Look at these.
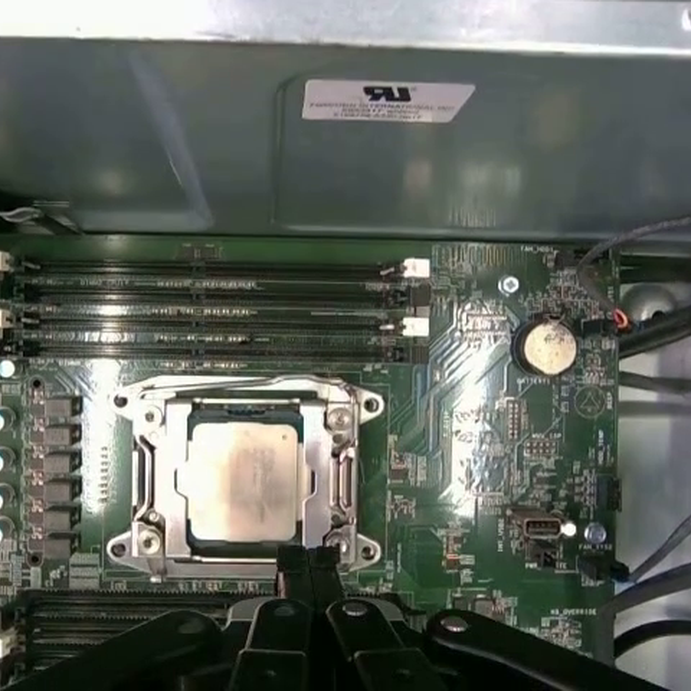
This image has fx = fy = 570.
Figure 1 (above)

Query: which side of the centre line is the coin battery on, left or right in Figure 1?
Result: Right
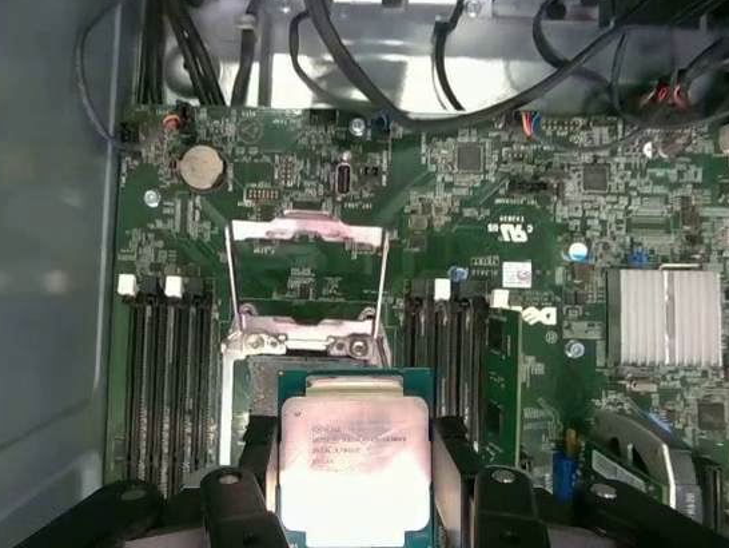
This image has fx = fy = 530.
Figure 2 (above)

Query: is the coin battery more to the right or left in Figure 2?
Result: Left
